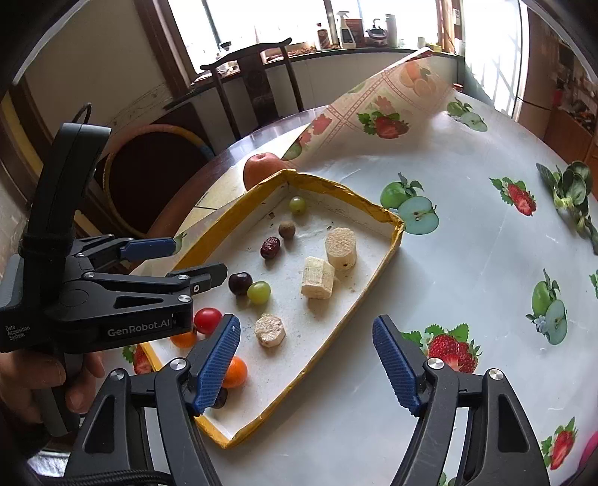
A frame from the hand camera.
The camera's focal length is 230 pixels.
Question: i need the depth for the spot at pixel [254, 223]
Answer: about 31.5 centimetres

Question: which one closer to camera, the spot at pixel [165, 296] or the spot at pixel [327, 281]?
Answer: the spot at pixel [165, 296]

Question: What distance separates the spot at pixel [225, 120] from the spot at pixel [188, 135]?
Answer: about 22.3 centimetres

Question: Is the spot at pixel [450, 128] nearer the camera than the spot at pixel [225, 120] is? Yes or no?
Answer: yes

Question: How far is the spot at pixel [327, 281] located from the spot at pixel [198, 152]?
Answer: about 123.2 centimetres

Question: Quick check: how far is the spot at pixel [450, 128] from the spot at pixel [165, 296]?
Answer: about 45.5 centimetres

